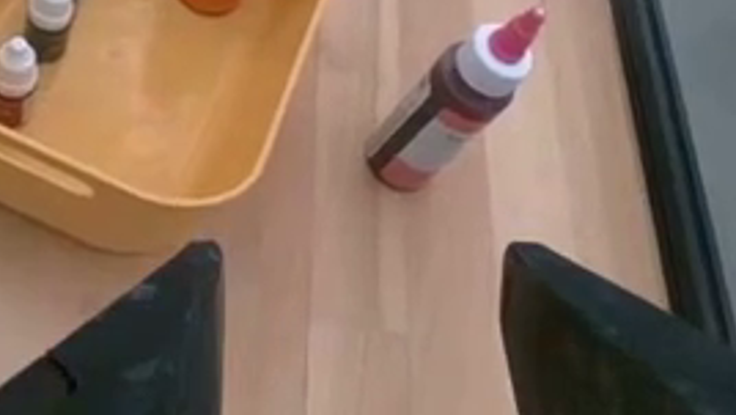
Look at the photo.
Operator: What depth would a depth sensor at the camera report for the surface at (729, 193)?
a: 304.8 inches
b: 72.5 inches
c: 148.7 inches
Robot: b: 72.5 inches
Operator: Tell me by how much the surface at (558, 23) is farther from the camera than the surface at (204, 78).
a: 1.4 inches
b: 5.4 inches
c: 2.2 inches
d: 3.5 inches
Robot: b: 5.4 inches
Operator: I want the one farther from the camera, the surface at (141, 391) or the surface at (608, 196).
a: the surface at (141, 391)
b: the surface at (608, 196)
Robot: b: the surface at (608, 196)
